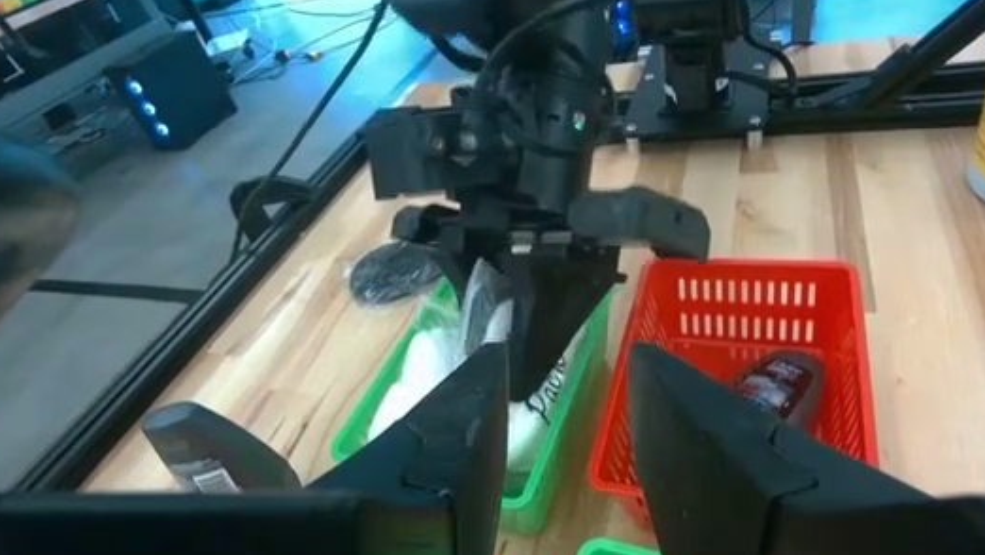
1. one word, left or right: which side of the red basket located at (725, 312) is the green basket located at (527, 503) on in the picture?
Left
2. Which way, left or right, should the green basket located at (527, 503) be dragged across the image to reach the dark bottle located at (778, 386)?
Right
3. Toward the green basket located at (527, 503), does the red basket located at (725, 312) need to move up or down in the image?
Down
